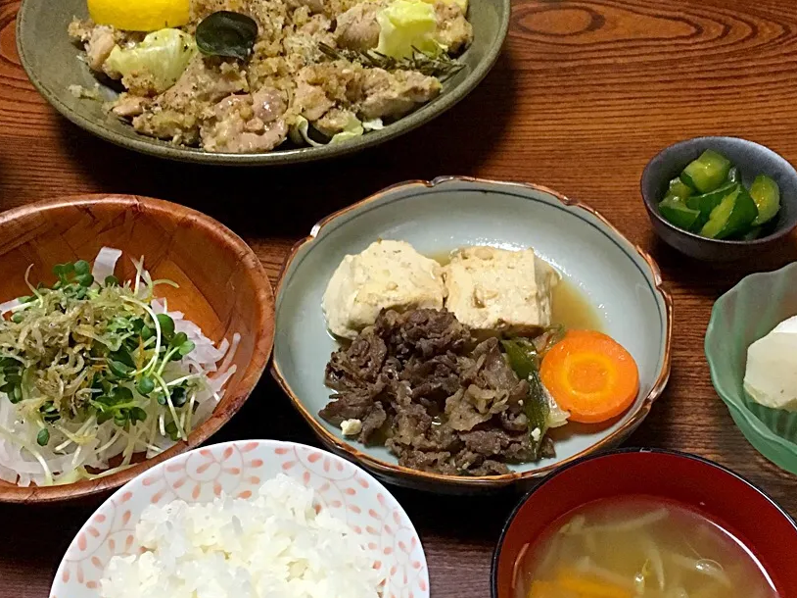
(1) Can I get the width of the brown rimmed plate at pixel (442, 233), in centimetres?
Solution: 16.6 centimetres
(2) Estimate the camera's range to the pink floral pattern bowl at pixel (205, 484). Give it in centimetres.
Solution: 41.6 centimetres
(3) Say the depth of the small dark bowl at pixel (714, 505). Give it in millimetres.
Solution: 406 millimetres
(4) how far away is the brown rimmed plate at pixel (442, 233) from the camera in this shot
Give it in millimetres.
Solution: 551 millimetres
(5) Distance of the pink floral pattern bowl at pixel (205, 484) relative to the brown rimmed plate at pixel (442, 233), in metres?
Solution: 0.187 metres
